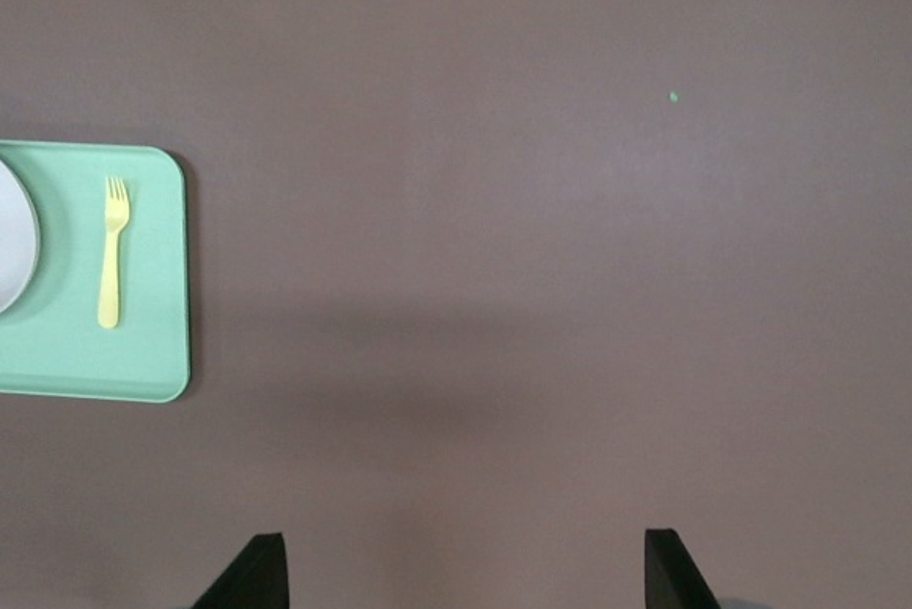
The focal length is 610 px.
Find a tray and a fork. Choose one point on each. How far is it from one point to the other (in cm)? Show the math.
Tray: at (57, 353), depth ≈ 65.5 cm
Fork: at (117, 199), depth ≈ 62.2 cm
Offset across the image ≈ 18.3 cm
Depth offset = 65.5 - 62.2 = 3.3 cm
Total distance = √(offset across the image² + depth offset²) = √(18.3² + 3.3²) = 18.6 cm
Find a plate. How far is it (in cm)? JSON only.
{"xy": [19, 224], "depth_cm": 62.6}
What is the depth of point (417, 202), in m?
0.606
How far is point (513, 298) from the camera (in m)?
0.615
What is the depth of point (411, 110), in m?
0.592
